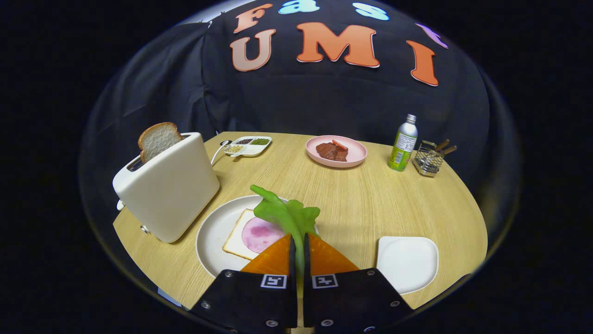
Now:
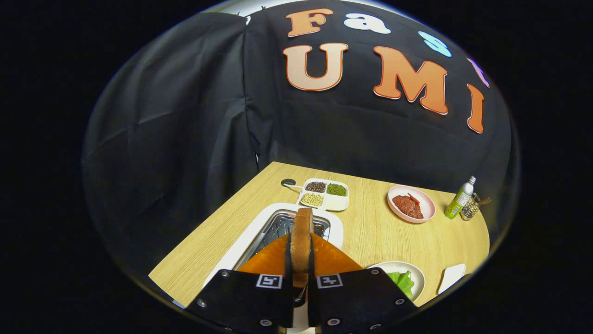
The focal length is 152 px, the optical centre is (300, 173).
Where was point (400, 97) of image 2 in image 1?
[322, 59]
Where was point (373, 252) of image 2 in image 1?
[268, 186]
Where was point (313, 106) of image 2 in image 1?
[254, 82]
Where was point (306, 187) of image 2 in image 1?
[236, 142]
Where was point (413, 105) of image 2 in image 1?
[337, 63]
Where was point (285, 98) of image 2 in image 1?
[237, 80]
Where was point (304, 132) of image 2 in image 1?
[250, 105]
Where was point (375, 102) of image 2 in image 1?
[302, 68]
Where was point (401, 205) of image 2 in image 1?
[322, 151]
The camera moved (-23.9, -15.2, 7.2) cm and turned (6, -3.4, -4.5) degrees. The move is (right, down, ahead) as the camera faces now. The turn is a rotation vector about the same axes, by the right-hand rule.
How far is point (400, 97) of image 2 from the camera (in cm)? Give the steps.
Match in image 1: (322, 59)
Lens distortion: too large to triangulate
Depth by eye ~ 45.8 cm
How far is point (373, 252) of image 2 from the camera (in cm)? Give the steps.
Match in image 1: (268, 186)
Lens distortion: too large to triangulate
Depth by eye ~ 29.1 cm
